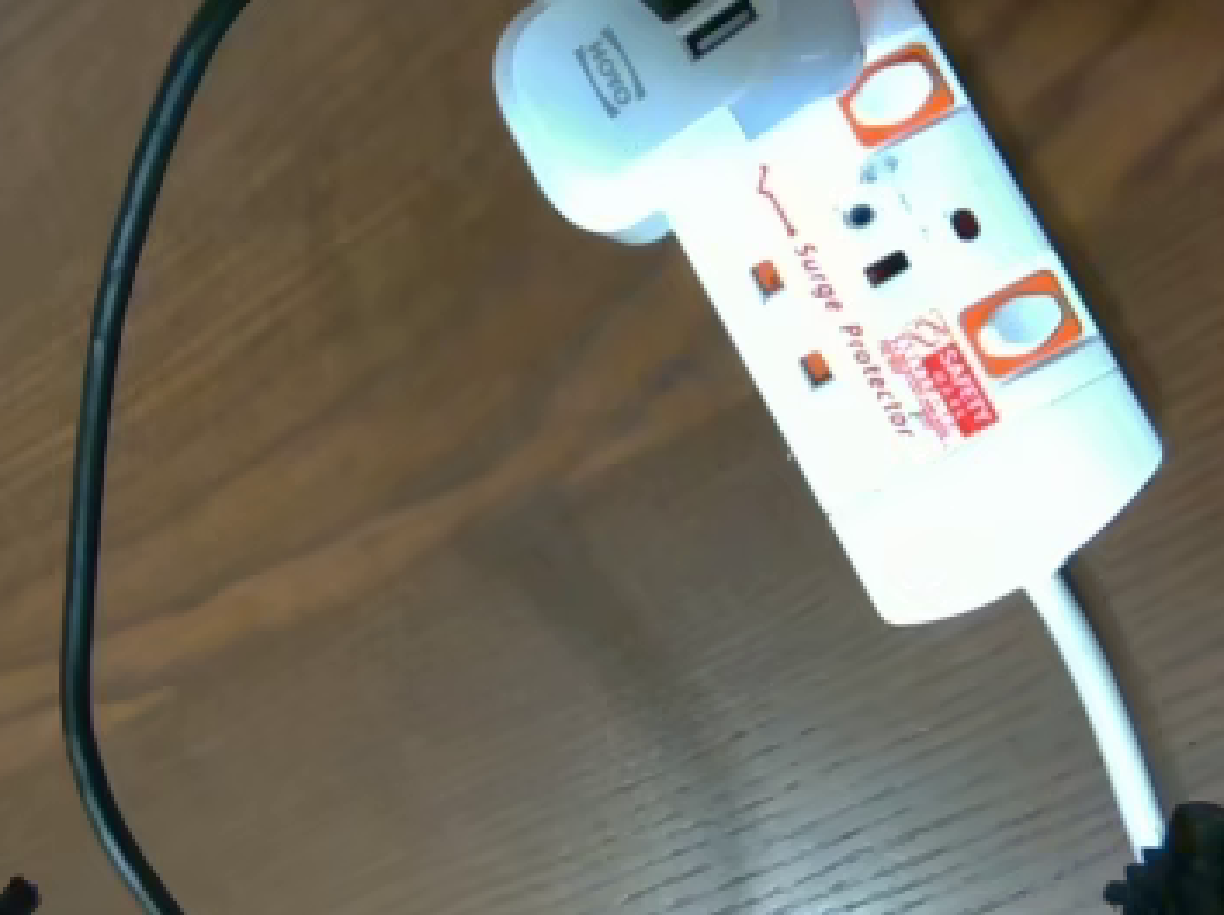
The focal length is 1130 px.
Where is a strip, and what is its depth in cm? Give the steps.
Pixel: (917, 306)
Edge pixels: (676, 7), (1022, 588)
Size in the image = sqrt((1022 - 676)^2 + (588 - 7)^2) = 676 px
Physical size: about 13.2 cm
Depth = focal length * physical size / size in the image = 1130 * 13.2 / 676 = 22.1 cm
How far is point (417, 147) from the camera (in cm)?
29.2
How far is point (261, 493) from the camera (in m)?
0.321
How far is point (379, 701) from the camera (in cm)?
31.4
